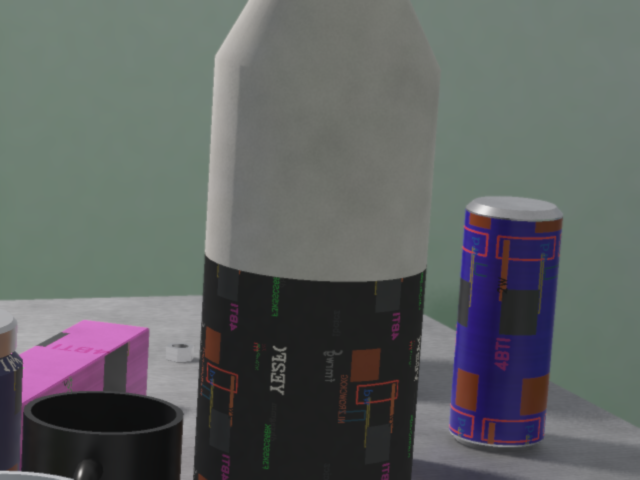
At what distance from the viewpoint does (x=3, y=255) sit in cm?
361.2

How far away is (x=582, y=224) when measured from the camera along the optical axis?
3728 mm

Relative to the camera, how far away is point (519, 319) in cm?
107.3

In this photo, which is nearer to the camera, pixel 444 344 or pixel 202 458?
pixel 202 458

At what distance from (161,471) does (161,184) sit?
2.818 m

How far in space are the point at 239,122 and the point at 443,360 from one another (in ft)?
1.839

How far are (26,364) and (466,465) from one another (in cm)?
23.8

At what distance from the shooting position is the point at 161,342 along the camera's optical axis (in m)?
1.289

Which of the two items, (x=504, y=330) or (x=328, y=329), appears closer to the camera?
(x=328, y=329)

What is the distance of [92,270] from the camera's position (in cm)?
363.6

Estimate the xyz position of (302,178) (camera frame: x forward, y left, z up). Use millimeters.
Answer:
(742, 7, 23)

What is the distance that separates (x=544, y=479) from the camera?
104.6 cm

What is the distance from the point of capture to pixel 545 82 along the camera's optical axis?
366.8cm

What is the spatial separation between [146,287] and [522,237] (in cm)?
262.5

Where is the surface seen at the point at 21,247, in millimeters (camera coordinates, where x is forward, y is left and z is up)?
(3613, 540, -14)

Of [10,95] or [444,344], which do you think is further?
[10,95]

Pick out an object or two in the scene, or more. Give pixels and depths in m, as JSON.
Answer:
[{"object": "nut", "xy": [179, 352], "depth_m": 1.239}]

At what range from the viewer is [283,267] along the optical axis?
2.461 feet
